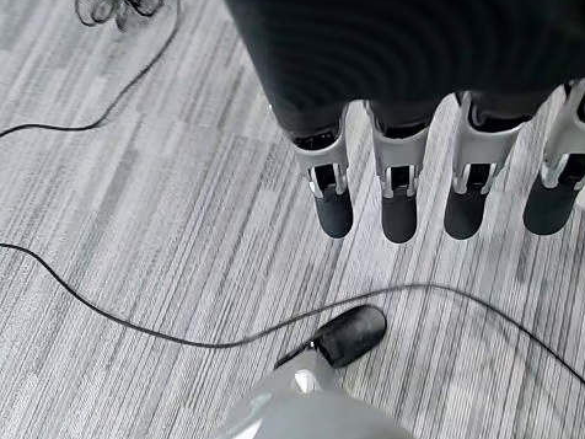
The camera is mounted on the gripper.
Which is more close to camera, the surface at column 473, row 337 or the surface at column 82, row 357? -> surface at column 473, row 337
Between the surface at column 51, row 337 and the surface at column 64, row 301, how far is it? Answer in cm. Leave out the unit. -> 6.4
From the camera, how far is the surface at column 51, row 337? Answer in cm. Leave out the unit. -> 70.0
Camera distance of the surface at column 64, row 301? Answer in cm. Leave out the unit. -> 71.9
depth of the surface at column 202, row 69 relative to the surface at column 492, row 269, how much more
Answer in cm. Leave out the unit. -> 23.2
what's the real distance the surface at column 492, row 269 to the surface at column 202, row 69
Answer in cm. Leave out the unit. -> 67.2
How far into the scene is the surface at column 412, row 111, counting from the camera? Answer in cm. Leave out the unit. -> 8.7
